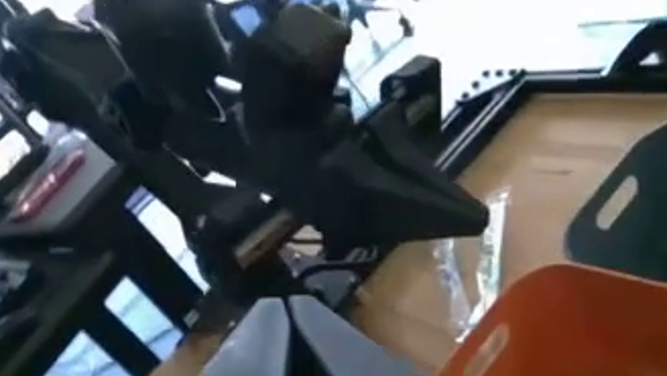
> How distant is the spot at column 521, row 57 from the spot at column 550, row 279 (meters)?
~2.316 meters.
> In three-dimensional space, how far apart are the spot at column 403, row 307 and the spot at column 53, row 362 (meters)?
~0.545 meters.
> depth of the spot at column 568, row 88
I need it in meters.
~0.739 meters.
